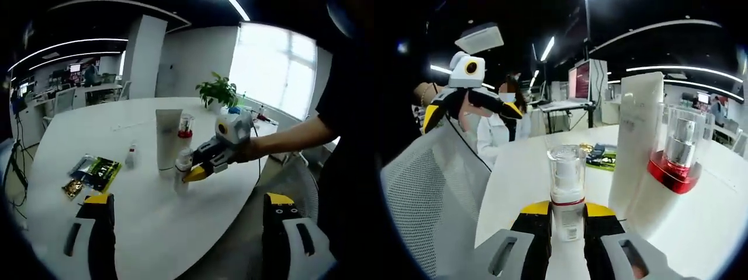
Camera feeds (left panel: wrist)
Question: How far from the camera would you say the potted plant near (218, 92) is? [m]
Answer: approximately 0.97 meters

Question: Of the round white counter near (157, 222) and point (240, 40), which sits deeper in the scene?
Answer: point (240, 40)

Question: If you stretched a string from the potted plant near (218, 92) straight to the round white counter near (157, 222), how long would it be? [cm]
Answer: approximately 100 centimeters

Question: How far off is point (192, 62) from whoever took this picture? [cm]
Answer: approximately 267 centimeters

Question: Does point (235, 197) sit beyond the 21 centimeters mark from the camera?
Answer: yes

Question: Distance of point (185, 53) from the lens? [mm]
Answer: approximately 2697 millimeters

